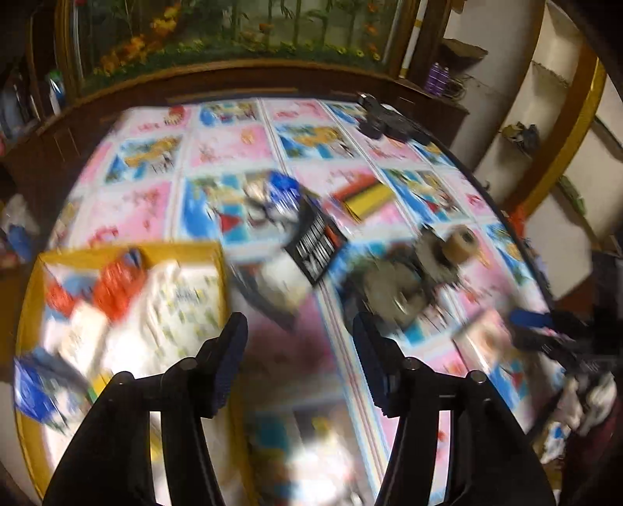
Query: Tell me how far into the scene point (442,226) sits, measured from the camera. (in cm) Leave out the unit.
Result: 31.1
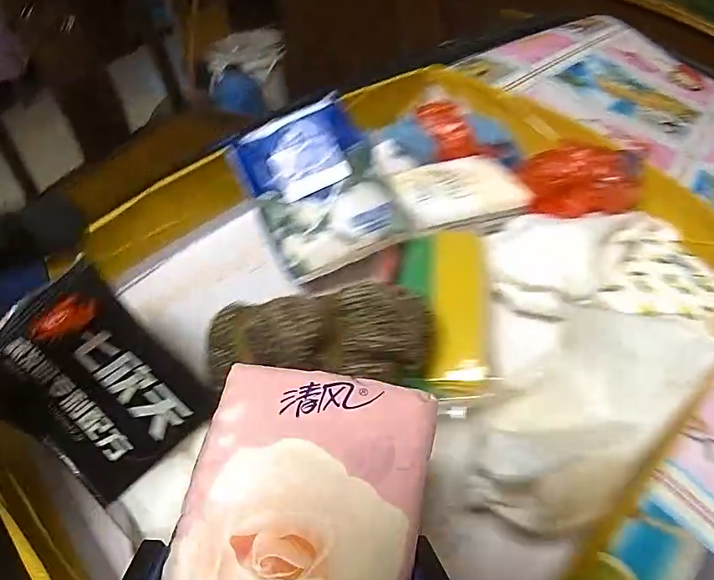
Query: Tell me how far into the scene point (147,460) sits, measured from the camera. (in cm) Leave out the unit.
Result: 13.5
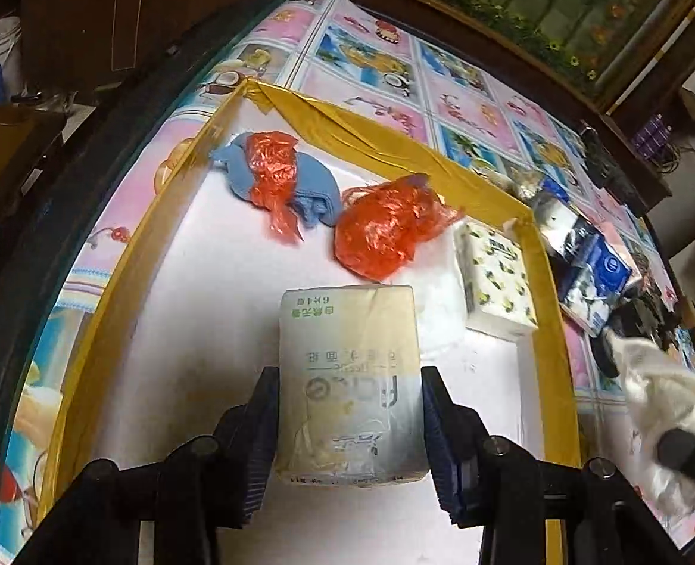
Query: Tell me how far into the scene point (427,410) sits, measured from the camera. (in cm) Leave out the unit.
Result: 9.7
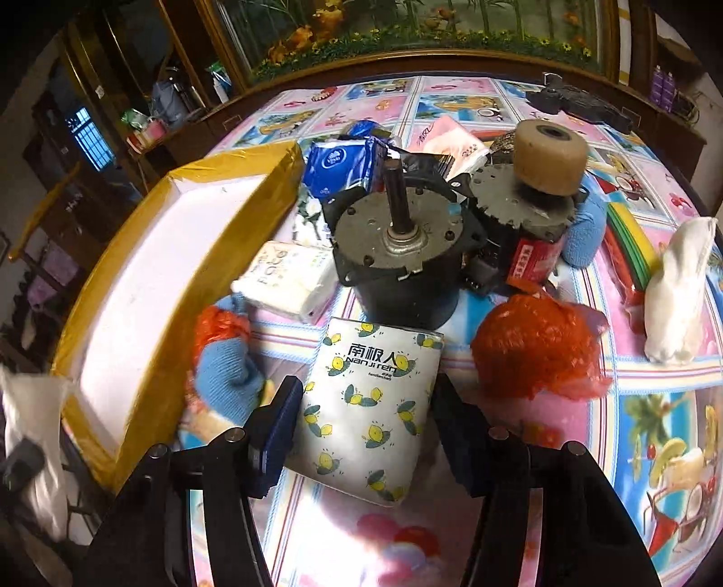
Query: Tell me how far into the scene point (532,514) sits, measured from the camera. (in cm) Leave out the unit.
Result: 8.5
